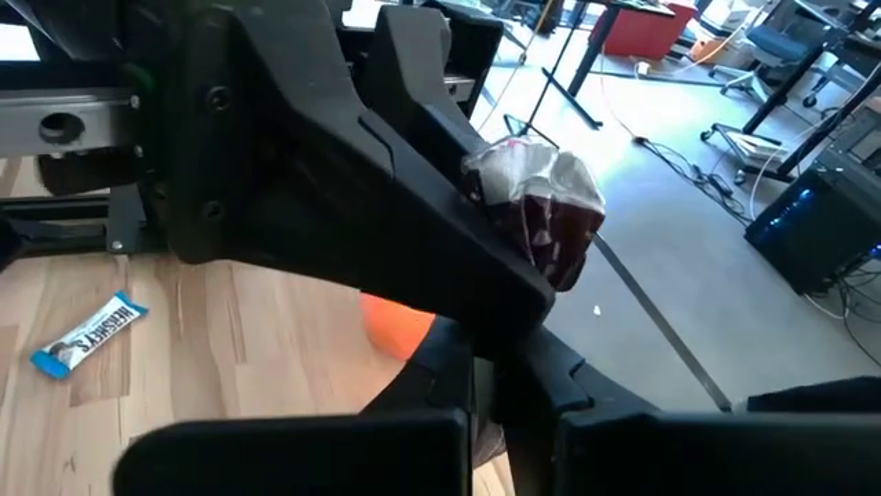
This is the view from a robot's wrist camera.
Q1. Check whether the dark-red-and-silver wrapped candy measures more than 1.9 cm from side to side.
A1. Yep.

